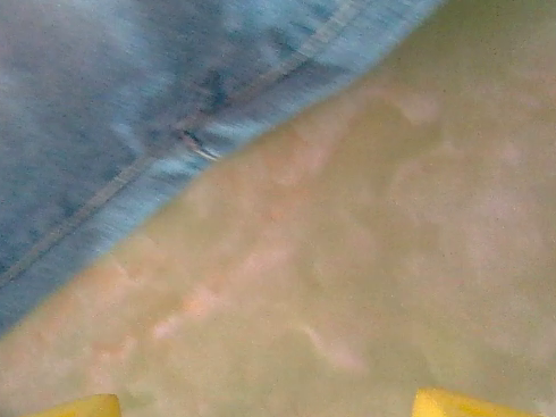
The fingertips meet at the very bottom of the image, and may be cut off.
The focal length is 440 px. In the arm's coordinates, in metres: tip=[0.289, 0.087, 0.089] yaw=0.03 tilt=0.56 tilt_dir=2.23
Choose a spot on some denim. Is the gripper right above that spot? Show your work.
Denim: at (65, 96)
Spot straight below the gripper: (337, 337)
Gap right in the picture ≈ -0.123 m
Gap up in the picture ≈ 0.107 m
Picture right, in the arm's axes = (cos(yaw), sin(yaw)) = (cos(0.03), sin(0.03)) = (1.000, 0.030)
Picture up, in the arm's axes = (-sin(yaw), cos(yaw)) = (-0.030, 1.000)
Move = gap right × picture right + gap up × picture up = -0.123 × (1.000, 0.030) + 0.107 × (-0.030, 1.000) = (-0.126, 0.103) m
New position = tip + move = (0.289, 0.087) + (-0.126, 0.103) = (0.163, 0.190) m
Length of the move = √((-0.126)² + 0.103²) = 0.163 m
Lined up (within 0.02 m)? 0.163 ≥ 0.02, so no
